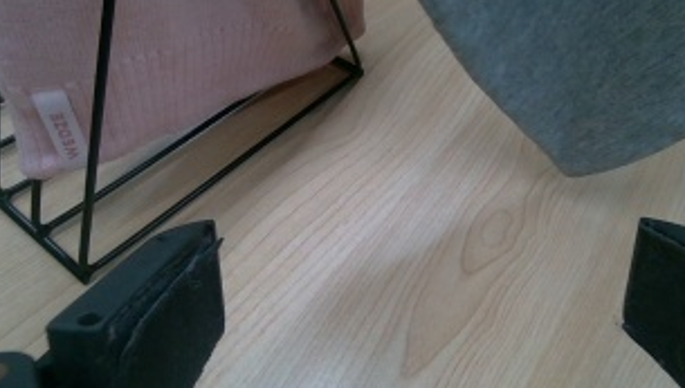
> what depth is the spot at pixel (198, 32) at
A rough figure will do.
8 inches.
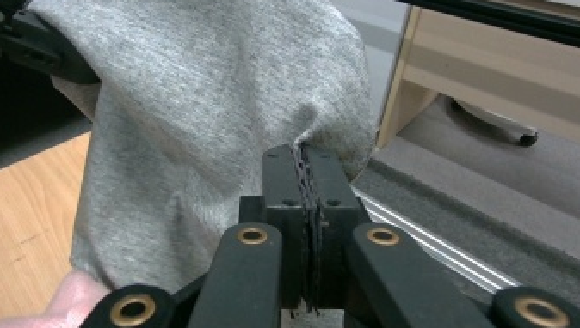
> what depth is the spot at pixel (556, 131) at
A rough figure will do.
45 inches.
